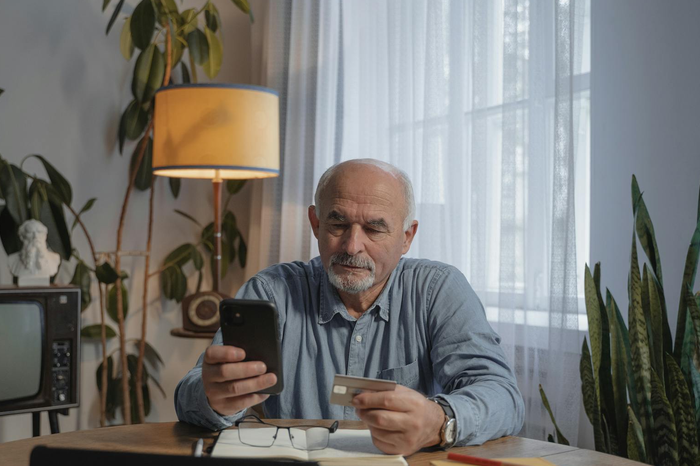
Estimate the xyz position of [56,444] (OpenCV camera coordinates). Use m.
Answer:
(-0.51, 0.37, 1.19)

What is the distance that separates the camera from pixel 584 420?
2110 millimetres

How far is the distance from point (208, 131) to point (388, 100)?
0.74 m

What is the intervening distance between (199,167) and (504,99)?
108 centimetres

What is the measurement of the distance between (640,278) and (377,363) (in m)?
0.65

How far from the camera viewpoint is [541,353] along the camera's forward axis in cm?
224

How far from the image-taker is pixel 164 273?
337 centimetres

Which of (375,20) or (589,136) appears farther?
(375,20)

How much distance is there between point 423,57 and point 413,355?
4.70ft

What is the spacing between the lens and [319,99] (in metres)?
3.12

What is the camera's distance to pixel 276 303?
5.26ft

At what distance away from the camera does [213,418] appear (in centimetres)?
126

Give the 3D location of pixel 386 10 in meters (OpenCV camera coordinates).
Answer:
(0.14, -0.88, 2.82)

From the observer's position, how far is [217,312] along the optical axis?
3168mm

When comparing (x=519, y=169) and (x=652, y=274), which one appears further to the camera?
(x=519, y=169)

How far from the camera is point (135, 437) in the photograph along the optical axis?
4.05 feet

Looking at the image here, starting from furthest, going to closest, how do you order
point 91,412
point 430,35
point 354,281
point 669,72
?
point 91,412, point 430,35, point 669,72, point 354,281

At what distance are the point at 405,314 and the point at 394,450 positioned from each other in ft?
1.84

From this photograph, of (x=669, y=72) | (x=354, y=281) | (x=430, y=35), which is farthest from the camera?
(x=430, y=35)

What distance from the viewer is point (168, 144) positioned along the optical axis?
8.43 feet

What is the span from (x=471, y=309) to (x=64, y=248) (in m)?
1.64

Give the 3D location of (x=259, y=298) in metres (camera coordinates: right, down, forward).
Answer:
(-0.21, 0.15, 1.60)
